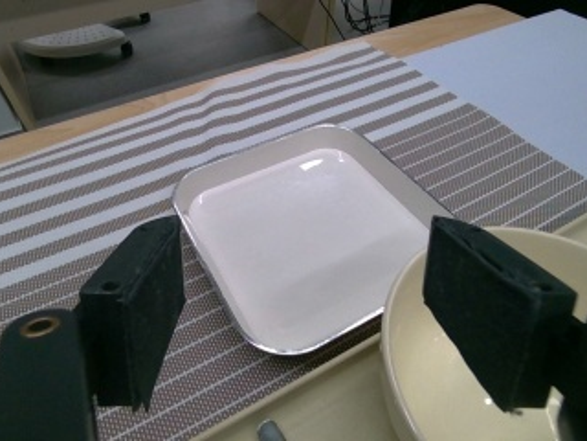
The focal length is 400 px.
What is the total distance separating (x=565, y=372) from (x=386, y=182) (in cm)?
22.5

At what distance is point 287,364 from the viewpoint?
20.4 centimetres

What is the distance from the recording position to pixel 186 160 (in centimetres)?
30.5

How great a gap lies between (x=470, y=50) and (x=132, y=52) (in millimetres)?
1558

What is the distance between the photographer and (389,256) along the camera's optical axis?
24.9 cm

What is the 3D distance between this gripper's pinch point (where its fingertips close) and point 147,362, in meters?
0.054

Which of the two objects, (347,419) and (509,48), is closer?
(347,419)

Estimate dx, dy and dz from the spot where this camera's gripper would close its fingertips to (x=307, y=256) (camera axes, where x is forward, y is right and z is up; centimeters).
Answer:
(13.4, 0.7, -1.6)

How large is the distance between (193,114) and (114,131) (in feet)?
0.232

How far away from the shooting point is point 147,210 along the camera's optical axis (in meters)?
0.270

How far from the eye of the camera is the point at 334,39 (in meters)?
1.683

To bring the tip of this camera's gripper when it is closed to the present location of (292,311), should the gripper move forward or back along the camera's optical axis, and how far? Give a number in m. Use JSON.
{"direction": "forward", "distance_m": 0.107}

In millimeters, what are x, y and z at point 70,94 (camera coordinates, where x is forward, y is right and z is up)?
(1401, -826, 467)

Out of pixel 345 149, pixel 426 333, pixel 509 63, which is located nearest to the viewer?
pixel 426 333

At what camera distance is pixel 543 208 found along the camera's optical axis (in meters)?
0.286

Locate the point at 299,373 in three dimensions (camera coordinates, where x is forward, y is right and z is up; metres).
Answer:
(0.201, 0.003, -0.077)

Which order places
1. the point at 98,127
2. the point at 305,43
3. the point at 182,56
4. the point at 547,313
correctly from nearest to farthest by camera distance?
the point at 547,313, the point at 98,127, the point at 182,56, the point at 305,43

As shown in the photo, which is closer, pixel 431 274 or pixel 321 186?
pixel 431 274

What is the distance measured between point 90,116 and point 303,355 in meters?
0.308

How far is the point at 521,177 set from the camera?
1.008 ft

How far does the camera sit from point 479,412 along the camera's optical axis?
192mm

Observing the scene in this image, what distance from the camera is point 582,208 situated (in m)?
0.288

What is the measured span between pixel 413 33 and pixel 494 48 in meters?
0.096

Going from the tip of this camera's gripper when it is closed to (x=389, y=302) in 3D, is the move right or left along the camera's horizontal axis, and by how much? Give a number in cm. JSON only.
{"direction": "right", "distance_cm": 3.5}

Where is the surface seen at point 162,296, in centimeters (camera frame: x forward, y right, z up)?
(8.1, -2.8, -1.6)

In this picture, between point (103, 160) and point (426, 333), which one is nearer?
point (426, 333)

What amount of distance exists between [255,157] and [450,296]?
219mm
